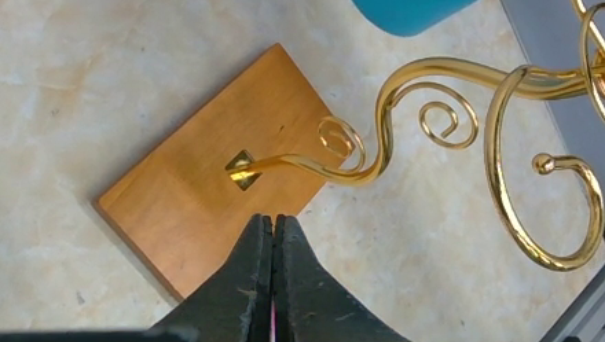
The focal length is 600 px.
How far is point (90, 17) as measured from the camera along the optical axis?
0.45 metres

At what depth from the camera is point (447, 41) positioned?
675mm

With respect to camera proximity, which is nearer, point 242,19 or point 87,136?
point 87,136

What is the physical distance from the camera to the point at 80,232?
42.0 cm

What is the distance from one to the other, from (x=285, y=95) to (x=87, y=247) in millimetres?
207

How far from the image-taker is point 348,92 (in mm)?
581

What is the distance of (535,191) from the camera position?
724 millimetres

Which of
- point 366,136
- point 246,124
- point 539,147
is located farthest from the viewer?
point 539,147

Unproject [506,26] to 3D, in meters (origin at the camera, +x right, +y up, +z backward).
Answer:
(0.253, 0.180, -0.743)

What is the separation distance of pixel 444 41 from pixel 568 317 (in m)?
0.36

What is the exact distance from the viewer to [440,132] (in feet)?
2.13

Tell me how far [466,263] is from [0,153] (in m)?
0.46

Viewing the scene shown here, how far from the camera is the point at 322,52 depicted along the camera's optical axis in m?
0.57

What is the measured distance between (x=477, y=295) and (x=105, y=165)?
0.41 meters

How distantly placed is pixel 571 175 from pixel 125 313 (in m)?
0.59

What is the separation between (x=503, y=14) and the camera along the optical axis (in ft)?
2.44

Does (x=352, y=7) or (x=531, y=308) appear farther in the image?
(x=531, y=308)

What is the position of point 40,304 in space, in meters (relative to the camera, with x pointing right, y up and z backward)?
(-0.179, -0.091, -0.399)

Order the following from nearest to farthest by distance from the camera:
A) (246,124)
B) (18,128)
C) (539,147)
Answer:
(18,128)
(246,124)
(539,147)

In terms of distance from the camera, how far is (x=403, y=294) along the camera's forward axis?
1.915ft

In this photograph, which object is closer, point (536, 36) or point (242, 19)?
point (242, 19)

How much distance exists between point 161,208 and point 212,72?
0.13 meters

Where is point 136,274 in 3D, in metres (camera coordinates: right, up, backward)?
(-0.124, -0.077, -0.439)
